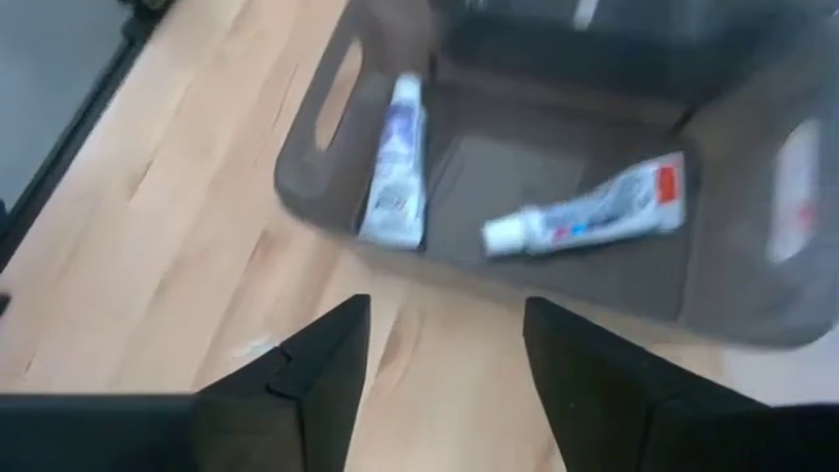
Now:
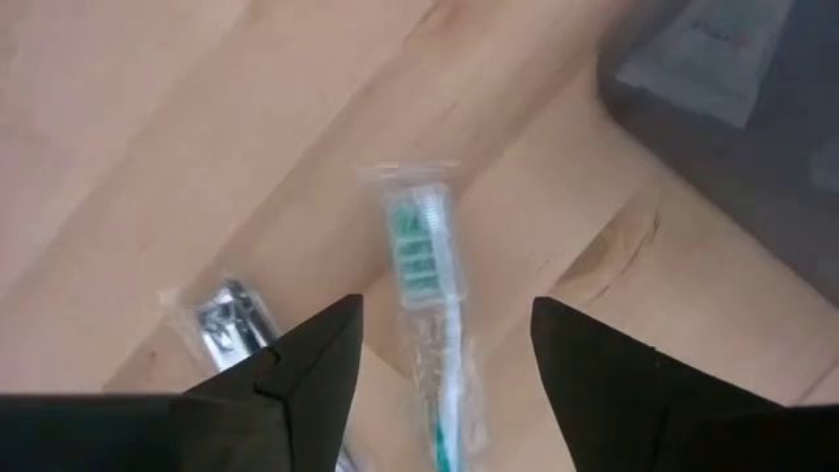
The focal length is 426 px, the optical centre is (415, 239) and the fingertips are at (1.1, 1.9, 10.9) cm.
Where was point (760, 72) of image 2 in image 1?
[421, 212]
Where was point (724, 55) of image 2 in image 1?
[397, 213]
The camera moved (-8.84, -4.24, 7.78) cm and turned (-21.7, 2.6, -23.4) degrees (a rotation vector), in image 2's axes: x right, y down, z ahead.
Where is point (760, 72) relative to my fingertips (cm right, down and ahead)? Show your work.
In image 1: (421, 212)
Lens distortion: small
With the camera's turn undone = (421, 212) rotated by (21.7, -2.6, 23.4) degrees = (448, 44)
Disparity in x = 448 - 760 = -312 px
Pixels from centre = 448 - 415 = 33 px
Depth = (focal length * move right - pixels from centre * move ahead) / disparity = (426 * (-8.84) - 33 * 7.78) / (-312) = (-3765.84 - 256.74) / (-312) = -4022.58 / (-312) = 12.9 cm
Right of the camera ~ 10.6 cm
Down from the camera ~ -5.1 cm
From the fingertips = (right, down, depth) - fingertips = (10.6, -5.1, 12.9) - (1.1, 1.9, 10.9) = (9.5, -7.0, 2.0) cm
Between the fingers? no
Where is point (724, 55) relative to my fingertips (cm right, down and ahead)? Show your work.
In image 1: (397, 213)
Lens distortion: small
With the camera's turn undone = (397, 213) rotated by (21.7, -2.6, 23.4) degrees = (423, 33)
Disparity in x = 423 - 724 = -301 px
Pixels from centre = 423 - 415 = 8 px
Depth = (focal length * move right - pixels from centre * move ahead) / disparity = (426 * (-8.84) - 8 * 7.78) / (-301) = (-3765.84 - 62.24) / (-301) = -3828.08 / (-301) = 12.7 cm
Right of the camera ~ 9.4 cm
Down from the camera ~ -5.6 cm
From the fingertips = (right, down, depth) - fingertips = (9.4, -5.6, 12.7) - (1.1, 1.9, 10.9) = (8.3, -7.5, 1.8) cm
Between the fingers? no
